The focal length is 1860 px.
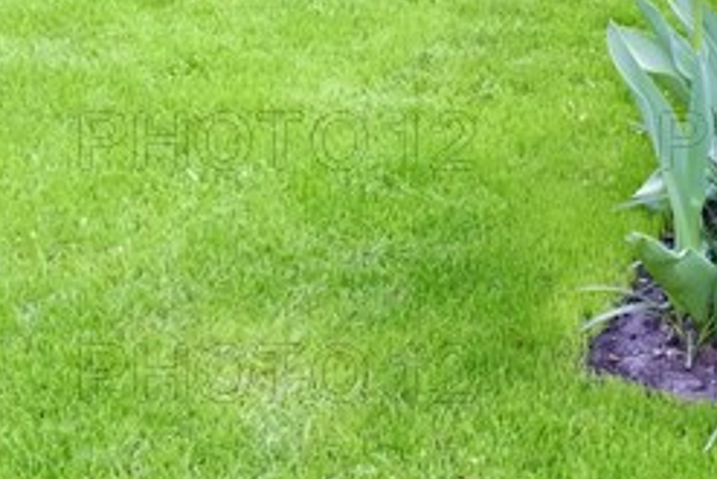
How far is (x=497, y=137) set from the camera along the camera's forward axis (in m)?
5.56

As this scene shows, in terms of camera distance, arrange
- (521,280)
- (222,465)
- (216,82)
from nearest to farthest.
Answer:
(222,465)
(521,280)
(216,82)

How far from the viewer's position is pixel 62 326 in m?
4.58

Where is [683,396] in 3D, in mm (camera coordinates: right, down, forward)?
(746, 359, 4272)

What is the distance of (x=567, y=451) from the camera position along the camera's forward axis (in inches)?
160

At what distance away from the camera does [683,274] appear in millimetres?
4249

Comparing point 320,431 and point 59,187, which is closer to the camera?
point 320,431

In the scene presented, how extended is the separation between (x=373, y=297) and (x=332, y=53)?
1.66 meters

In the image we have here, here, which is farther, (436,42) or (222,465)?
(436,42)

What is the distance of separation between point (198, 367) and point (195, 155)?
1196mm

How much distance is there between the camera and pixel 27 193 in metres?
5.25

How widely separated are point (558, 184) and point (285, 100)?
1010 millimetres

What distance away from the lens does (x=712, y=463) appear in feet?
13.2

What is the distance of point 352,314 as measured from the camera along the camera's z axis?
183 inches

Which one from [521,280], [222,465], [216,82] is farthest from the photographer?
[216,82]

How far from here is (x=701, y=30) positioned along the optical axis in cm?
428

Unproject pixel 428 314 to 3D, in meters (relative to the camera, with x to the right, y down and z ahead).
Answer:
(0.17, 0.19, 4.62)

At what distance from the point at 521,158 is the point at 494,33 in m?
1.00

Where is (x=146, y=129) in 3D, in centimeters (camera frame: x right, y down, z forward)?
(-64, -33, 564)

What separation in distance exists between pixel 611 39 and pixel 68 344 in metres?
1.55

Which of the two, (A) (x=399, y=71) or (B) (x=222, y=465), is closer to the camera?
(B) (x=222, y=465)

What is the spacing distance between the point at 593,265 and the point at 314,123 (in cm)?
119

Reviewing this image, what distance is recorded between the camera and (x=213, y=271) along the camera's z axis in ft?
15.9
